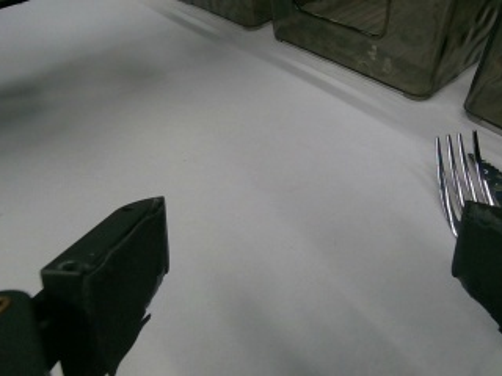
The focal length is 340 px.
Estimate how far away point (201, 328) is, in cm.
13.7
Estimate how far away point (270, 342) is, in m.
0.13
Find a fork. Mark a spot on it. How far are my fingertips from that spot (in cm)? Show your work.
Where the fingertips would meet: pixel (302, 207), depth ≈ 11.2 cm
Fork: pixel (466, 188), depth ≈ 16.5 cm
Forward = object depth − fingertip depth = 16.5 − 11.2 = 5.3 cm
Right of the fingertips ≈ 8.4 cm
Down from the fingertips ≈ -0.6 cm
Total distance = √(forward² + right² + down²) = √(5.3² + 8.4² + (-0.6)²) = 10.0 cm
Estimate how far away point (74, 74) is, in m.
0.29
